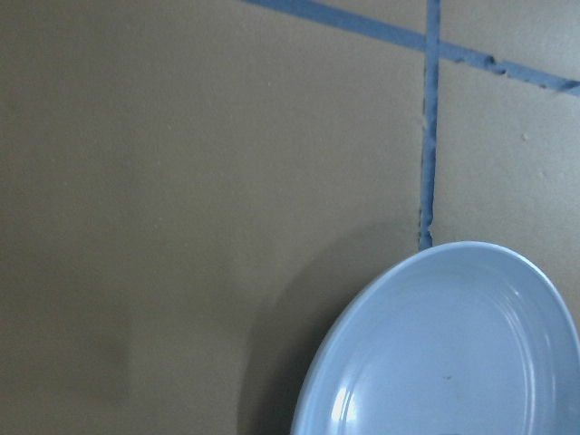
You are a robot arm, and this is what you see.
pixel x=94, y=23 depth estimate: 7 inches
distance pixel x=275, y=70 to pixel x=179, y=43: 2 inches
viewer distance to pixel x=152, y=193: 7 inches
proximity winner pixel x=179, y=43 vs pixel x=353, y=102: pixel x=179, y=43
